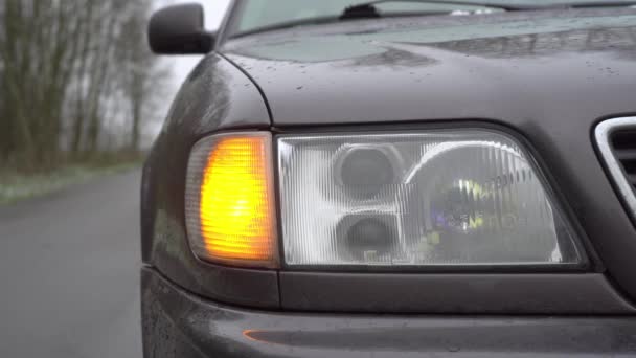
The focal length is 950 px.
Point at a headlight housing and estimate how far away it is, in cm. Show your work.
Location: (417, 202)
Edge pixels: (279, 192), (562, 213)
Size in the image = √((562 - 279)² + (213 - 192)²) = 284 px
True size ≈ 36.7 cm
Depth = focal length × true size / size in the image = 950 × 36.7 / 284 = 122.8 cm
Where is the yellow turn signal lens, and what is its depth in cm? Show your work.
Location: (232, 200)
Edge pixels: (228, 134), (236, 264)
Size in the image = √((236 - 228)² + (264 - 134)²) = 130 px
True size ≈ 17.2 cm
Depth = focal length × true size / size in the image = 950 × 17.2 / 130 = 125.7 cm
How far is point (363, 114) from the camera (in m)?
1.237
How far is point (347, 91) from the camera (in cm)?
126.4
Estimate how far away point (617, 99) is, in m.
1.210
